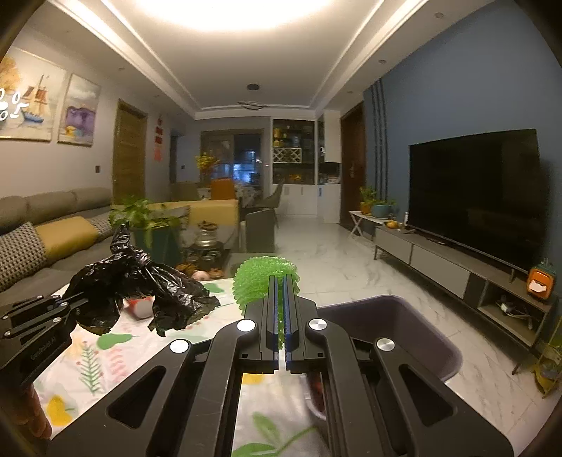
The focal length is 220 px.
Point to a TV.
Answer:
(474, 190)

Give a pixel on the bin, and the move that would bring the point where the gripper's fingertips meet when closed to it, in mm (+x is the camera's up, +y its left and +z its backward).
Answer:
[397, 327], offset (-144, -221, -205)

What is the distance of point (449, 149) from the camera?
1239mm

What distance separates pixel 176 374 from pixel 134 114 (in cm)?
377.7

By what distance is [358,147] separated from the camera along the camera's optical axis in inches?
133.33

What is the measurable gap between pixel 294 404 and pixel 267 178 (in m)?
4.82

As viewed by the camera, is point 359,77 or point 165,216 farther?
point 359,77

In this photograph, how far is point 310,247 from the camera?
8.978 feet

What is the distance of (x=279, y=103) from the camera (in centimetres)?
411.8

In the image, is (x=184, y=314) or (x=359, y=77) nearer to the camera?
(x=184, y=314)

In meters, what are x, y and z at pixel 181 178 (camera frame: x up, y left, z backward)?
(1.242, 2.303, -4.717)

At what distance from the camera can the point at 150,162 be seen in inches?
125.47

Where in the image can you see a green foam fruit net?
[261,281]

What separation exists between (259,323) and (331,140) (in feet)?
14.95

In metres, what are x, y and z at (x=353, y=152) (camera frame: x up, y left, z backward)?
(1.419, -1.361, -3.609)

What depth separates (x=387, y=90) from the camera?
2134mm

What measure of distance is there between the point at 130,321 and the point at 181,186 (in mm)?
2749

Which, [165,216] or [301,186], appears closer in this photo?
[165,216]

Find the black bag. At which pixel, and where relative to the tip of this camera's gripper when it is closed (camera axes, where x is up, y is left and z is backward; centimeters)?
(140,288), offset (-0.9, 11.2, -1.5)

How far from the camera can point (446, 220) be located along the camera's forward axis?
1373mm

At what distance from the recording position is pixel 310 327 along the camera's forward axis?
0.08 meters
